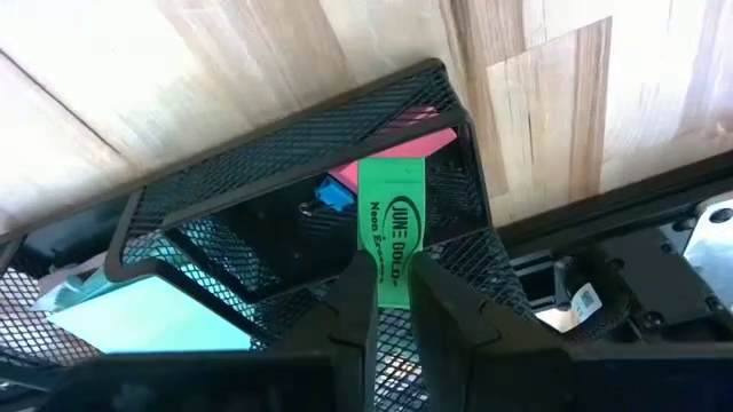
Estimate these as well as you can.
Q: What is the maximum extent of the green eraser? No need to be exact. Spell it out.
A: Four centimetres.
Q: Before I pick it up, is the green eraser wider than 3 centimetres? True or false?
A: False.
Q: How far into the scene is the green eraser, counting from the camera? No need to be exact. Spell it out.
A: Ten centimetres.
